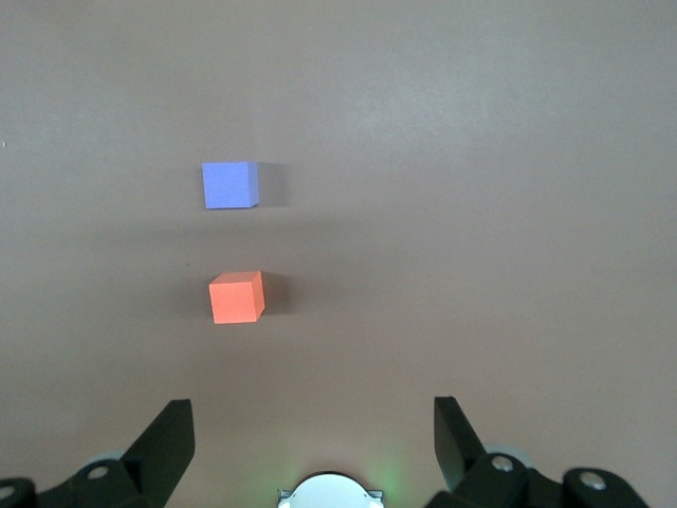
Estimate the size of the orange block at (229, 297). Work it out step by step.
True size ≈ 7.5 cm
Edge pixels: (211, 298), (263, 296)
Size in pixels = √((263 - 211)² + (298 - 296)²) = 52 px
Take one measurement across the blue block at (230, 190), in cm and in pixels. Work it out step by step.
True size ≈ 6.0 cm
Edge pixels: (230, 162), (230, 207)
Size in pixels = 207 - 162 = 45 px
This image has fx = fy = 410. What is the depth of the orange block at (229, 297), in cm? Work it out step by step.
Depth = focal length × true size / size in pixels = 410 × 7.5 / 52 = 59.1 cm
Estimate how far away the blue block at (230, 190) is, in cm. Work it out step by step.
Depth = focal length × true size / size in pixels = 410 × 6.0 / 45 = 54.7 cm
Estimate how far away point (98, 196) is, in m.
0.615
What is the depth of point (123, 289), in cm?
64.9
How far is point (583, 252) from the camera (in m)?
0.612
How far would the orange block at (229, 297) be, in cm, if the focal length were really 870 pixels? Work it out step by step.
Depth = focal length × true size / size in pixels = 870 × 7.5 / 52 = 125.5 cm
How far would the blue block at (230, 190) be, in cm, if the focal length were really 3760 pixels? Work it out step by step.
Depth = focal length × true size / size in pixels = 3760 × 6.0 / 45 = 501.3 cm
